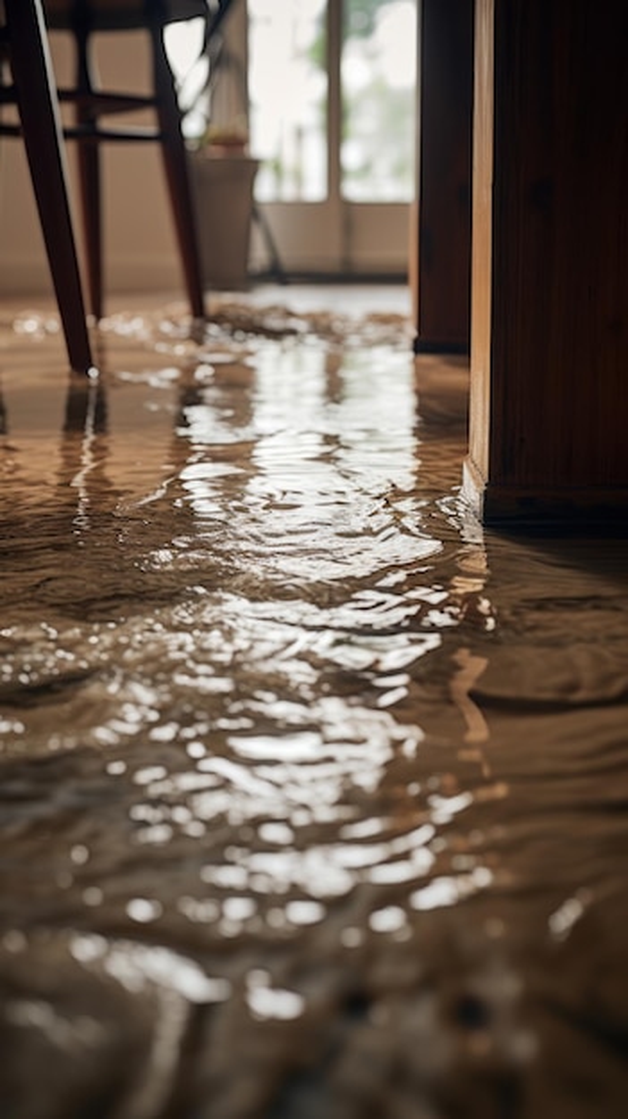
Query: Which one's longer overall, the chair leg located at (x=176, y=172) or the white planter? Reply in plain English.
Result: The chair leg, in real size.
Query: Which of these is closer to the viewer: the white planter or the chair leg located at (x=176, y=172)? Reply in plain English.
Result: That would be the chair leg.
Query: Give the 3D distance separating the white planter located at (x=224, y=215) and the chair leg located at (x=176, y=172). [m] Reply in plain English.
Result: approx 1.39 m
